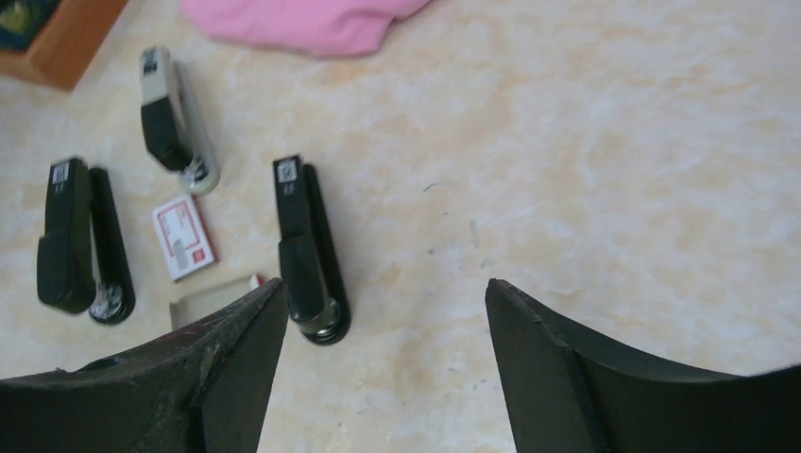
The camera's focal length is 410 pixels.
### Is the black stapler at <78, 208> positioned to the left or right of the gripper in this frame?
left

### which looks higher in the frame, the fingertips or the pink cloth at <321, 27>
the pink cloth at <321, 27>

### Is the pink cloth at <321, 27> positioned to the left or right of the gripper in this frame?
left

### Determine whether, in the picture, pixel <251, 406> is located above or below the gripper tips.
below

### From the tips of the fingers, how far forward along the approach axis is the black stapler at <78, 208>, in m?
0.148 m

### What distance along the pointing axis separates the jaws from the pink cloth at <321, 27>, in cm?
30.4 cm

